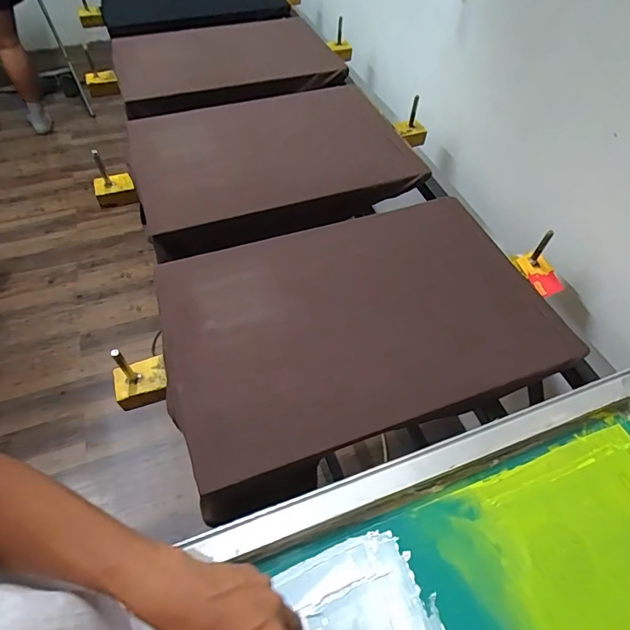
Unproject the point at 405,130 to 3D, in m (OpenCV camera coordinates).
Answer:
(0.234, -0.479, 1.082)

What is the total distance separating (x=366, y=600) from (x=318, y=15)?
198.7 cm

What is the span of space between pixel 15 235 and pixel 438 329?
228.1cm

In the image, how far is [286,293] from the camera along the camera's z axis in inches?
28.60

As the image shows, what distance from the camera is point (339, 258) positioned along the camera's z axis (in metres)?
0.772

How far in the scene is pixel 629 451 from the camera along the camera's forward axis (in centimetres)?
56.5

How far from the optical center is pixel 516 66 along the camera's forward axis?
913 mm

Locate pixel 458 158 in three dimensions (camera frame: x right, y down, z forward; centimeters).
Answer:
(37.3, -40.7, 108.6)

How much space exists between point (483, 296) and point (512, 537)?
0.362 m

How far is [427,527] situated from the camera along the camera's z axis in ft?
1.636

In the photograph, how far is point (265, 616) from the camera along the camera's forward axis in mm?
330

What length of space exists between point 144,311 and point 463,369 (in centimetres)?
143.2

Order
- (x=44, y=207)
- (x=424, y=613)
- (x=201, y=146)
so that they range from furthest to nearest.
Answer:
(x=44, y=207) → (x=201, y=146) → (x=424, y=613)

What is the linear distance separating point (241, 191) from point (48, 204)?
5.431ft

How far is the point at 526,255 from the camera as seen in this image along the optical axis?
0.792 m

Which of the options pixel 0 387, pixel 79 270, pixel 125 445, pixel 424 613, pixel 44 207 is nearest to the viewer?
pixel 424 613

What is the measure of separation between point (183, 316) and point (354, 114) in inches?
28.43

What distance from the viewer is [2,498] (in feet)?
1.106

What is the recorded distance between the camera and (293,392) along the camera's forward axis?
644 mm

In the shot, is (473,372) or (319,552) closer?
(319,552)

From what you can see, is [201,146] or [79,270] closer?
[201,146]

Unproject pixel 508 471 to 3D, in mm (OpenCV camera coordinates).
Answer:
(251, 204, 542)

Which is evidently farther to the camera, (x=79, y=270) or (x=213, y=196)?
(x=79, y=270)
